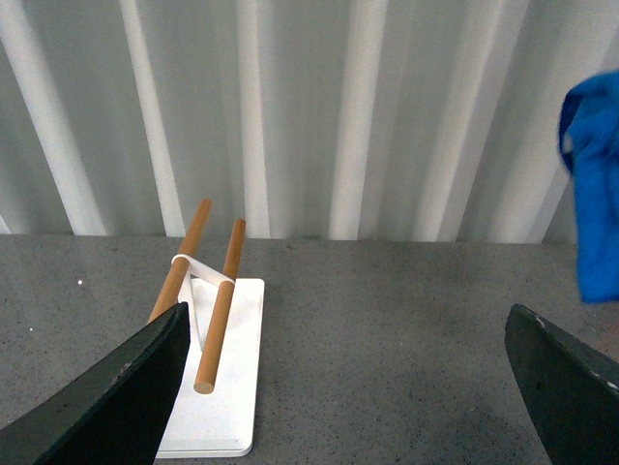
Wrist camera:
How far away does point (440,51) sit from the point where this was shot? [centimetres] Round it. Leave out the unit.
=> 54
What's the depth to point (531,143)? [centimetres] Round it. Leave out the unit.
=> 60
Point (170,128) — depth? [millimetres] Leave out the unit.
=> 550
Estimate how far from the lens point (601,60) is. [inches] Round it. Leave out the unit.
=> 20
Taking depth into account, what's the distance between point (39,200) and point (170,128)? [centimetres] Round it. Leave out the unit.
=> 30
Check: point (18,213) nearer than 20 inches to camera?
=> no
